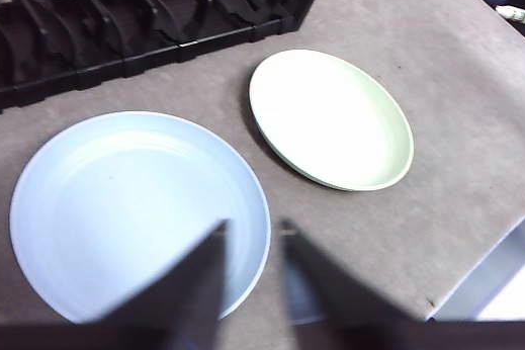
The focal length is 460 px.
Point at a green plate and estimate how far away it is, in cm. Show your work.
Position in the image: (334, 115)
Opposite edges: (257, 67), (403, 176)
Size in pixels = √((403 - 257)² + (176 - 67)²) = 182 px
Real size ≈ 20.1 cm
Depth = focal length · real size / size in pixels = 460 · 20.1 / 182 = 50.8 cm
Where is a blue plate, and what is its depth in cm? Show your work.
Position in the image: (124, 201)
Opposite edges: (9, 219), (269, 212)
Size in pixels = √((269 - 9)² + (219 - 212)²) = 260 px
Real size ≈ 20.0 cm
Depth = focal length · real size / size in pixels = 460 · 20.0 / 260 = 35.4 cm
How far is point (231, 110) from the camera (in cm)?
49.5
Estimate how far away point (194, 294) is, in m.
0.087
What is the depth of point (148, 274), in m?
0.357
